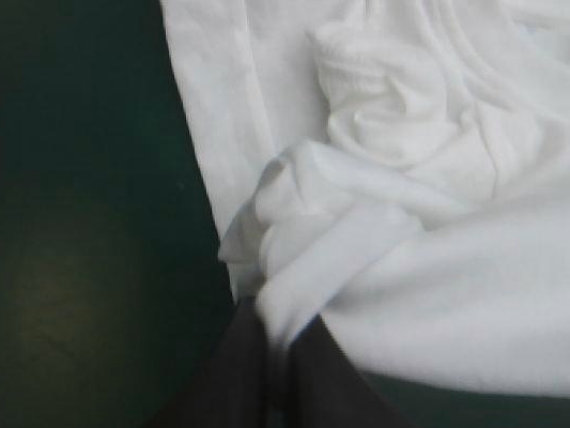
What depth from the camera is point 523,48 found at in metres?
0.213

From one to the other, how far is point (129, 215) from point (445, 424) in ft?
0.504

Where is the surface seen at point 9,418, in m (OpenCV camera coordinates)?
(-0.112, 0.083, 0.217)

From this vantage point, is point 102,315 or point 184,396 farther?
point 102,315

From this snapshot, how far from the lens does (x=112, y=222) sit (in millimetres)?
218

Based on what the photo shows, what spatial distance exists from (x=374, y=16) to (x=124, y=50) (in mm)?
104

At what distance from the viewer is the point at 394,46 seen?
206 mm

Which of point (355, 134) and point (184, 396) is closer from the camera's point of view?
point (184, 396)

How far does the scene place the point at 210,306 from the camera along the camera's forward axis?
21.9cm

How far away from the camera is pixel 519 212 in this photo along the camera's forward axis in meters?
0.195

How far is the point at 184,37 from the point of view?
0.208 m

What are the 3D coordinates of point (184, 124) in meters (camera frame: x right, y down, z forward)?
(-0.042, -0.037, 0.219)

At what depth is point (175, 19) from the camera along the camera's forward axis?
8.13 inches

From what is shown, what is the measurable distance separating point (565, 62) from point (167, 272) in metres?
0.183

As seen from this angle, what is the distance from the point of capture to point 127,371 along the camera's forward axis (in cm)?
21.8

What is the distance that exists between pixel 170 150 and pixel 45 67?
0.204 ft

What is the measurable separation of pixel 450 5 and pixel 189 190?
12.8 centimetres

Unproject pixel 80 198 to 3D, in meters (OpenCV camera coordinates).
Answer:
(-0.085, -0.006, 0.218)

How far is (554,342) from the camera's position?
0.650ft

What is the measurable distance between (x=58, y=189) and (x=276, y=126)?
9.4cm
